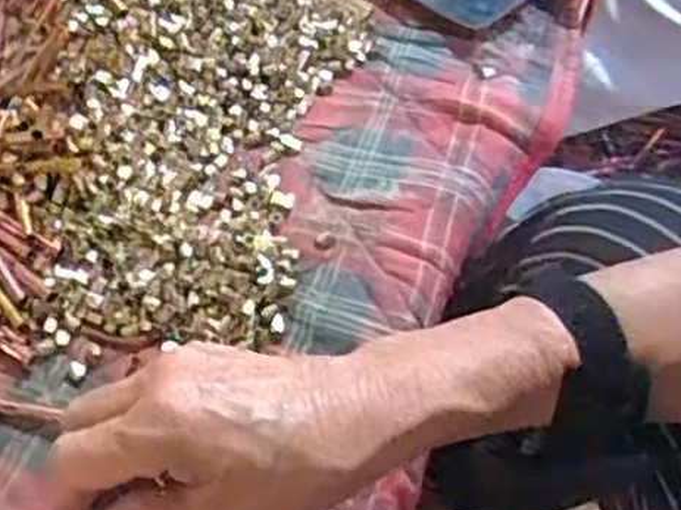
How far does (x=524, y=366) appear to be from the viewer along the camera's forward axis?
0.327 m

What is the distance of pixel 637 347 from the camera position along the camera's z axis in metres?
0.341

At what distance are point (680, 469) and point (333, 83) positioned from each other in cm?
31.5

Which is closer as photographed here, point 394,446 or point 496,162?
point 394,446

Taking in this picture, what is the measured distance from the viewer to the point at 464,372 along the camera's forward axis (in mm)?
322

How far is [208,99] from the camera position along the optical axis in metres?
0.556

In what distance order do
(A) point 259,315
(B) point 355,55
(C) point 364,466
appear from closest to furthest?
(C) point 364,466
(A) point 259,315
(B) point 355,55

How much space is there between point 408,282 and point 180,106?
188 millimetres

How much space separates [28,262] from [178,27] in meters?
0.188

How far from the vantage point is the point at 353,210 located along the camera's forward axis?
516 millimetres

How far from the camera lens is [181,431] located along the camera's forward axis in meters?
0.295

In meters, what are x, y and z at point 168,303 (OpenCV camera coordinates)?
(-0.093, 0.026, 0.464)

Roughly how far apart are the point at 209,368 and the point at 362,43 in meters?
0.350

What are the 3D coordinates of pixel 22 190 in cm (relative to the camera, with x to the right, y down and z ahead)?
(-18.5, -3.8, 49.3)

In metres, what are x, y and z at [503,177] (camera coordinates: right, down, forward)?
(0.105, -0.051, 0.557)

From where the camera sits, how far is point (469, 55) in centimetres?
61.0

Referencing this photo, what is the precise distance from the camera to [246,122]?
0.556 meters

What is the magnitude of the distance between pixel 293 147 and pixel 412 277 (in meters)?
0.121

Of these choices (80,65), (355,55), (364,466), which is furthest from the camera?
(355,55)

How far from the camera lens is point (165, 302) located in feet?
1.524

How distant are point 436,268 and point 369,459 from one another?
20.3cm

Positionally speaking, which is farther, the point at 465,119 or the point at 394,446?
the point at 465,119

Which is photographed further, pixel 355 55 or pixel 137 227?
pixel 355 55
